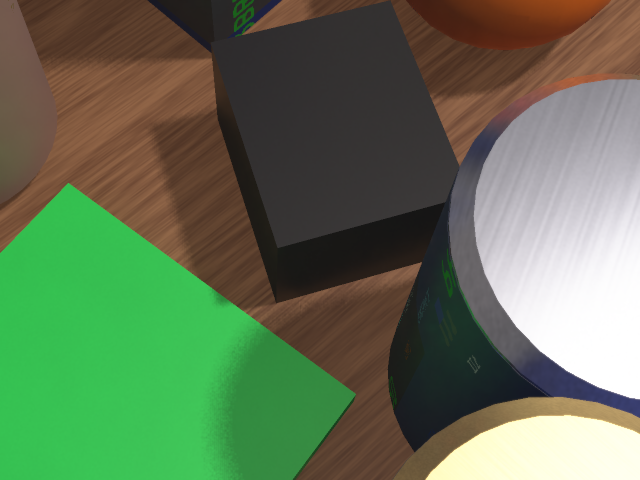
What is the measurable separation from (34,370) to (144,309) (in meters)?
0.034

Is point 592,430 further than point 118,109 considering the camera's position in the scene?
No

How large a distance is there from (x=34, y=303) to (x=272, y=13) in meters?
0.127

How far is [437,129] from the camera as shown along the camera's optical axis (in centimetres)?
26.6

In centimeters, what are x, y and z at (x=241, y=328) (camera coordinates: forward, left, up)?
(27.7, 2.2, -2.5)

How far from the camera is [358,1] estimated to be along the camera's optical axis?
1.094 feet

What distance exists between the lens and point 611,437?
15.4 centimetres

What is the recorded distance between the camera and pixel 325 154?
0.261 m

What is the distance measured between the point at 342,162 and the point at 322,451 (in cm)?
8.1

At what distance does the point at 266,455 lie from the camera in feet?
0.862

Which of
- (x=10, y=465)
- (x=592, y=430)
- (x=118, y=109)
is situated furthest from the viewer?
(x=118, y=109)

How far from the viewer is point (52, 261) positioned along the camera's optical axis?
28.2cm

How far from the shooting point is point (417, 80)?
27.2 centimetres

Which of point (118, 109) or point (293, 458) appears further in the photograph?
point (118, 109)

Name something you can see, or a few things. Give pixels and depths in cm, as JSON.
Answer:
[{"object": "block", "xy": [333, 147], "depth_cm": 26.2}]

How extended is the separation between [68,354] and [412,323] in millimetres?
101

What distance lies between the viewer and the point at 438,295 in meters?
0.197

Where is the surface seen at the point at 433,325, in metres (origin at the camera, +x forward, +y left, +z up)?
(0.206, -0.024, -0.018)
